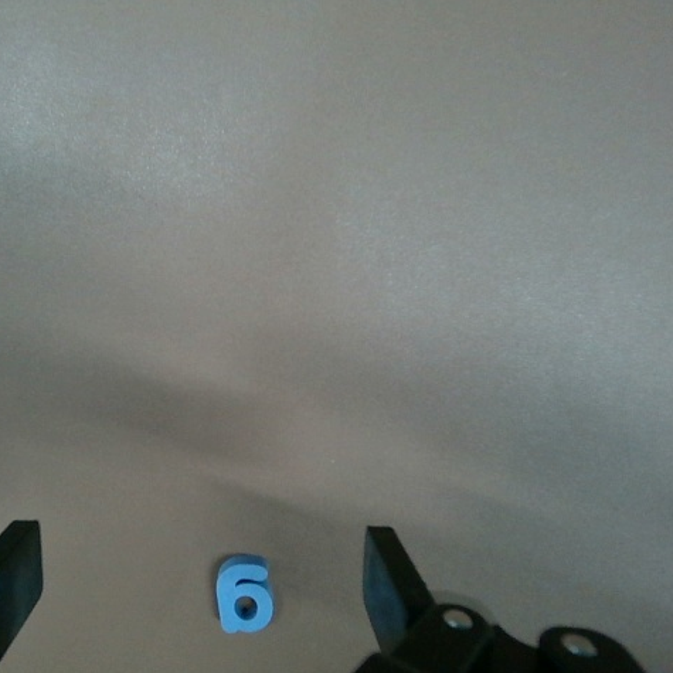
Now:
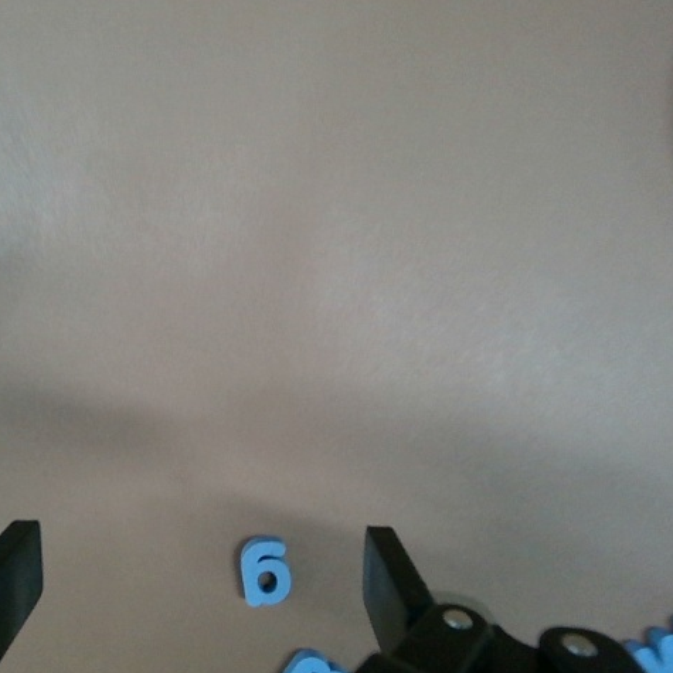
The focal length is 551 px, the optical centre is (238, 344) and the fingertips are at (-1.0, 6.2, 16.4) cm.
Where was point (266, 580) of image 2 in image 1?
[245, 604]
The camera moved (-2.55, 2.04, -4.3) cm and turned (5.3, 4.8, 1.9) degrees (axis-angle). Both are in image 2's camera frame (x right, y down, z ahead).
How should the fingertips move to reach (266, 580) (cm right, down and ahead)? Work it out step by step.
Match in image 1: (245, 604)
Lens distortion: small
Corrected for the turn = (245, 604) rotated by (-5.3, -4.8, -1.9) degrees = (208, 670)
Parallax in y = 670 - 580 = 90 px
Pixels from centre = 670 - 344 = 326 px
Depth = (focal length * move down - pixels from centre * move ahead) / parallax = (551 * 2.04 - 326 * (-4.3)) / 90 = (1124.04 - (-1401.8)) / 90 = 2525.84 / 90 = 28.1 cm
Right of the camera = (x - centre x) * depth / focal length = (266 - 238) * 28.1 / 551 = 1.4 cm
Down from the camera = (y - centre y) * depth / focal length = (580 - 344) * 28.1 / 551 = 12.0 cm
Offset = (right, down, depth) - fingertips = (1.4, 12.0, 28.1) - (-1.0, 6.2, 16.4) = (2.4, 5.8, 11.7) cm
Between the fingers? no
